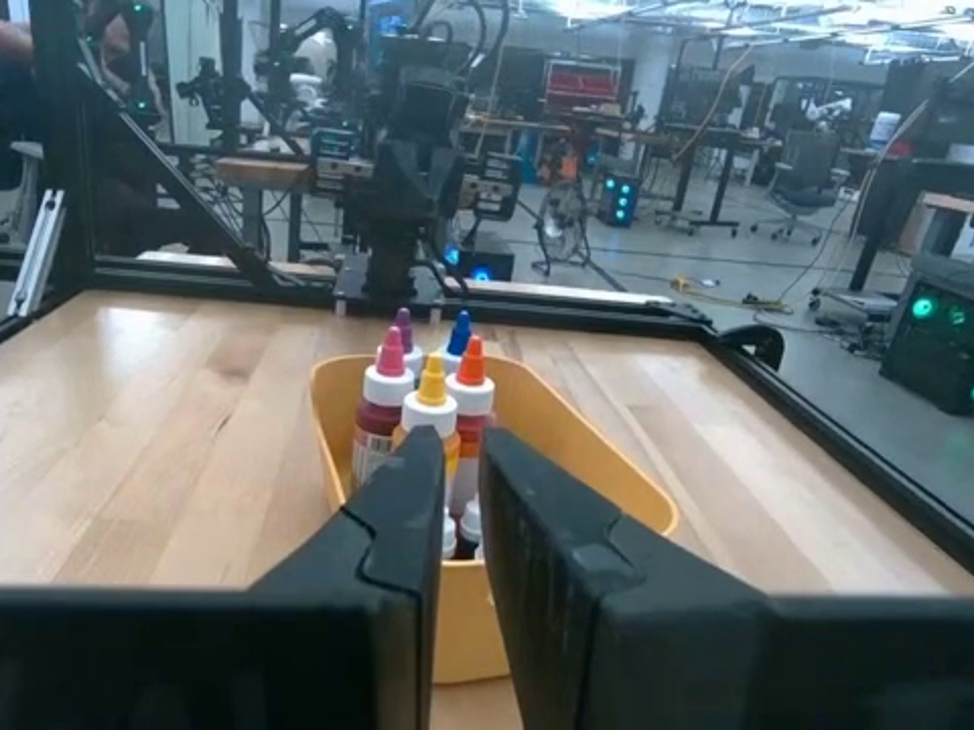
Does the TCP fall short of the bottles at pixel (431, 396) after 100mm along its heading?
Yes

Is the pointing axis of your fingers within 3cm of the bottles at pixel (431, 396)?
No

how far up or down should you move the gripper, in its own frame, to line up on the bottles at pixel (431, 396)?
Down by 76mm

